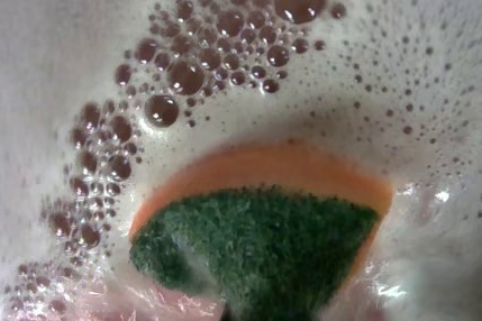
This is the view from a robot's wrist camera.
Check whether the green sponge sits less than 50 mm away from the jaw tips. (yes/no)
yes

